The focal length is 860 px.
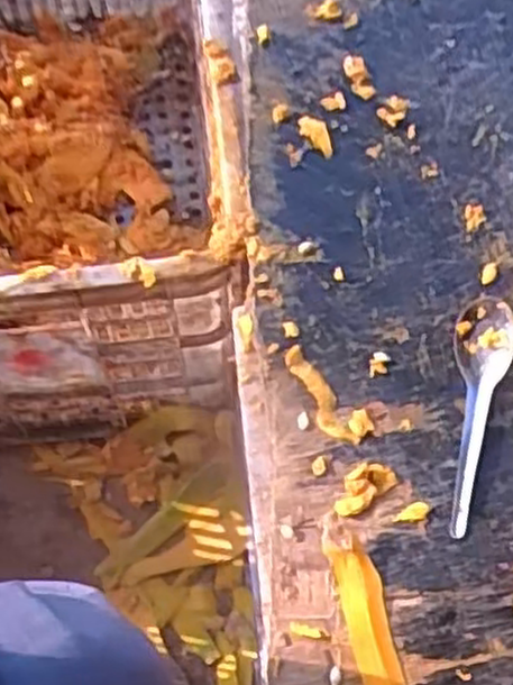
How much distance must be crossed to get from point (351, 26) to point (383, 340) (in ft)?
0.851

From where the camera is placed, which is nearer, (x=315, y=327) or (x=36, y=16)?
(x=315, y=327)

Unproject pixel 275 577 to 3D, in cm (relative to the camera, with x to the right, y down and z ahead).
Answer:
(1.2, 14.9, 52.8)

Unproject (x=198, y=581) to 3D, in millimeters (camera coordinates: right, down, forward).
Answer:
(-58, 233, 812)

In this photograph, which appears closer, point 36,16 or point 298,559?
point 298,559

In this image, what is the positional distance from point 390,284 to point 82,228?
0.445m

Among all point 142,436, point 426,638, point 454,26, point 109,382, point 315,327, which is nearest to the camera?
point 426,638

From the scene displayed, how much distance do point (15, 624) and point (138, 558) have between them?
1.533 ft

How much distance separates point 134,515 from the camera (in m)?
0.845

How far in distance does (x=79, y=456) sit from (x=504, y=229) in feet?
1.544

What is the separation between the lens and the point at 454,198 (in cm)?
64.7

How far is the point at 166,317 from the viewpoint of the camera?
695 mm

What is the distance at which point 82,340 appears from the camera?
71.5 cm

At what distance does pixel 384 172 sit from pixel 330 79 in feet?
0.287

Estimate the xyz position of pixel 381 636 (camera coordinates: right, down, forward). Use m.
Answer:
(0.077, 0.180, 0.502)

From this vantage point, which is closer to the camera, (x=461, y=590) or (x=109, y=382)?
(x=461, y=590)

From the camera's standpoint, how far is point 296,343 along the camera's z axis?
23.33 inches

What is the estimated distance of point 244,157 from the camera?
0.665 metres

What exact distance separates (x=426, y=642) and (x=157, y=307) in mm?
330

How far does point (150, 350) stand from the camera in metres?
0.742

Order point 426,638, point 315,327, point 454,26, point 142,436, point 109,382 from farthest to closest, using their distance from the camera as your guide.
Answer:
point 142,436 > point 109,382 > point 454,26 > point 315,327 > point 426,638

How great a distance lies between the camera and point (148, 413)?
865 mm

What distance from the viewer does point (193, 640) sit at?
783 millimetres
